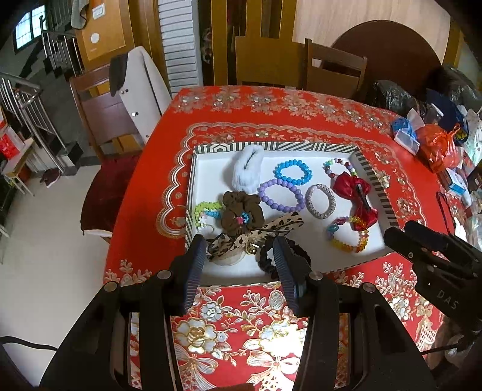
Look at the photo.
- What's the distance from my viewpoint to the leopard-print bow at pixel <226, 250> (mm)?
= 215
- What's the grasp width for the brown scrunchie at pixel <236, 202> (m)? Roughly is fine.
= 0.05
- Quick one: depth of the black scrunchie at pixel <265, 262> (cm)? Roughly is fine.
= 22
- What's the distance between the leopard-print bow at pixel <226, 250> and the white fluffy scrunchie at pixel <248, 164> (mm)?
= 124
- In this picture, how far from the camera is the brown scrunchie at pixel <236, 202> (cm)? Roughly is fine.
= 25
